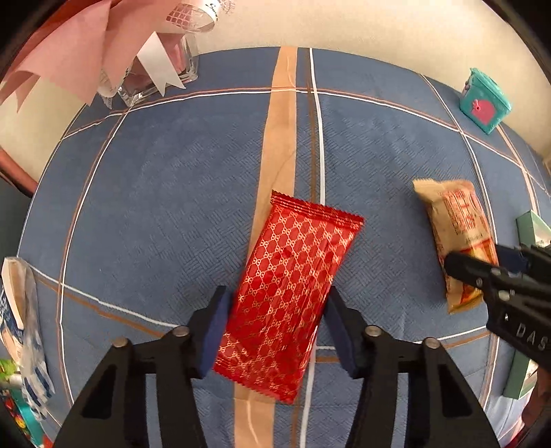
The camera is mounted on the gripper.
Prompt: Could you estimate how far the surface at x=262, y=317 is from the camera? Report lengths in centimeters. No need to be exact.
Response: Around 11 centimeters.

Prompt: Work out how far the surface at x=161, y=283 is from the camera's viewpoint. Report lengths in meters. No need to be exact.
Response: Around 0.12 meters.

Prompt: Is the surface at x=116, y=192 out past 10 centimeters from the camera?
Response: Yes.

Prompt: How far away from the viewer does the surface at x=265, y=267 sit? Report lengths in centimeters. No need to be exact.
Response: Around 12 centimeters.

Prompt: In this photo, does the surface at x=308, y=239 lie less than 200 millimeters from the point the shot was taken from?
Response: Yes.

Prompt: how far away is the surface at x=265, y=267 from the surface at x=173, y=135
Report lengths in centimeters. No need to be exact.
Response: Around 15 centimeters.

